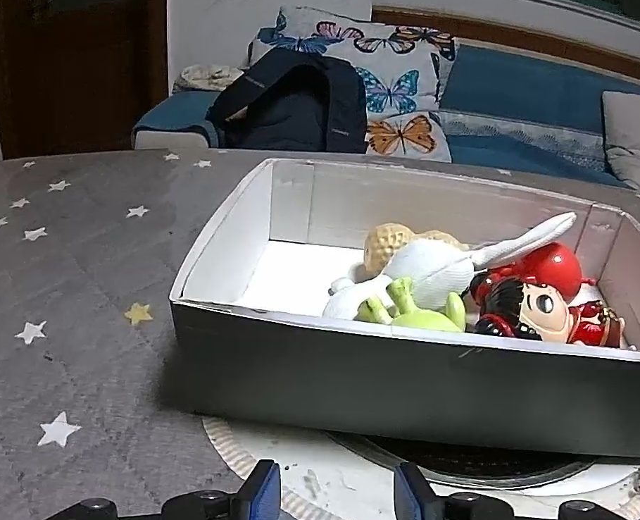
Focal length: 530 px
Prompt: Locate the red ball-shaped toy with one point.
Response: (550, 264)

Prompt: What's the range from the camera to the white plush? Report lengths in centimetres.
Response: 28.9

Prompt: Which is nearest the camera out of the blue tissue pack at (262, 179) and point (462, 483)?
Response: blue tissue pack not visible

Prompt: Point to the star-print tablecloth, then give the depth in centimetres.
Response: (54, 289), 35.4 centimetres

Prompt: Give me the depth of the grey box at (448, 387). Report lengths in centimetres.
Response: 21.8

